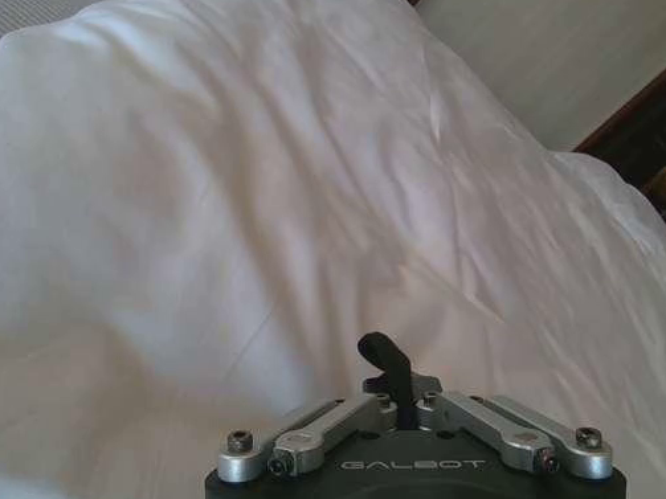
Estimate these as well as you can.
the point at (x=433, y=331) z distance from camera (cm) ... 29.5
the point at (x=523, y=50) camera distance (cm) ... 326.1
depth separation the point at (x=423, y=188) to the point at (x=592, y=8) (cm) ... 265.6
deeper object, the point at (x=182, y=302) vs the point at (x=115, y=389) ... point at (x=182, y=302)
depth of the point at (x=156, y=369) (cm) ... 17.5
